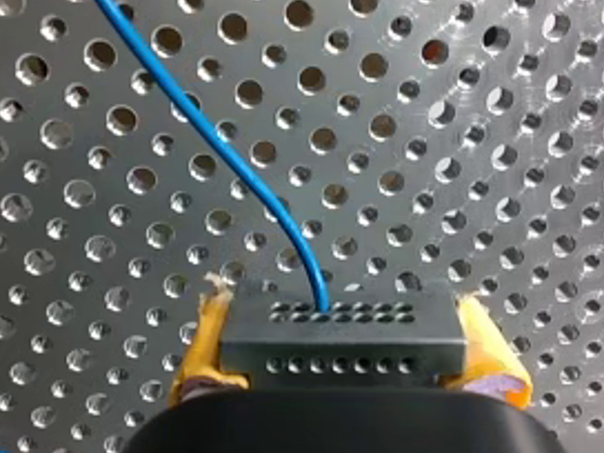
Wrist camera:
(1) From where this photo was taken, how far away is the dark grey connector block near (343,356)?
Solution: Maybe 10.8 cm.
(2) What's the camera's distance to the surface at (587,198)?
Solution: That's 23.8 cm.
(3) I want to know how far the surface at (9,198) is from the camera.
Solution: Its depth is about 21.7 cm.
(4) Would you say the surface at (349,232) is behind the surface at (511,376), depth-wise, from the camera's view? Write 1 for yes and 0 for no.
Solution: 1
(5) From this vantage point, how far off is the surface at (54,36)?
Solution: Maybe 20.0 cm.
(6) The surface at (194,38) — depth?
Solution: Its depth is about 20.2 cm.
